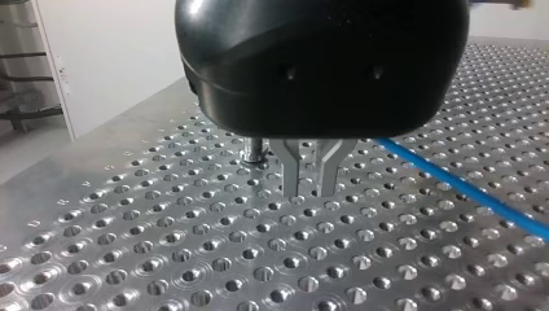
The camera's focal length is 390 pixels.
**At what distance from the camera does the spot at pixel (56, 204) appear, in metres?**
0.218m

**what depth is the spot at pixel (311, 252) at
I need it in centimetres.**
18.8cm

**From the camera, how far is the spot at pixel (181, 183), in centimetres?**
23.7cm

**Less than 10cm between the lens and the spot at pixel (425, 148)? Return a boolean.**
False

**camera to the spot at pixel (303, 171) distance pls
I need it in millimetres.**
251mm

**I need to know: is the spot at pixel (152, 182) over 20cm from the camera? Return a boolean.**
True

